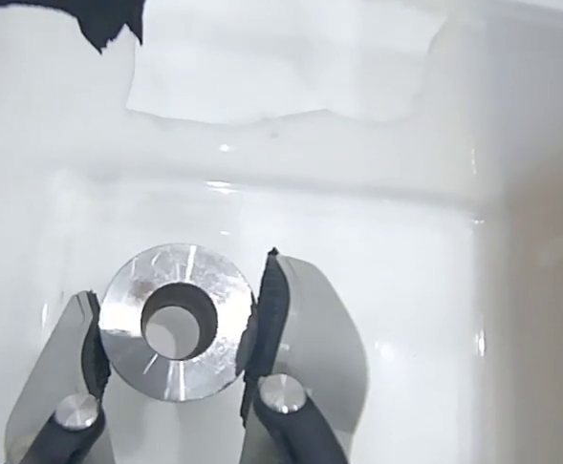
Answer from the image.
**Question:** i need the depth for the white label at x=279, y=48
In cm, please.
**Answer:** Around 11.5 cm.

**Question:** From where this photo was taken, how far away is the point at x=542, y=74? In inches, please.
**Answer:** Around 5.0 in.

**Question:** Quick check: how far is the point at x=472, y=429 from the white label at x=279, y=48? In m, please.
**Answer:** I'd say 0.151 m.

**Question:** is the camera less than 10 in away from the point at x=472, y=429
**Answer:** Yes.

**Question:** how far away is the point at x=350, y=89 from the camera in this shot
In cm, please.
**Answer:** About 13.1 cm.

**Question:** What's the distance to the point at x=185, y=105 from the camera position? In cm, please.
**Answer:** The point at x=185, y=105 sits about 13.6 cm away.

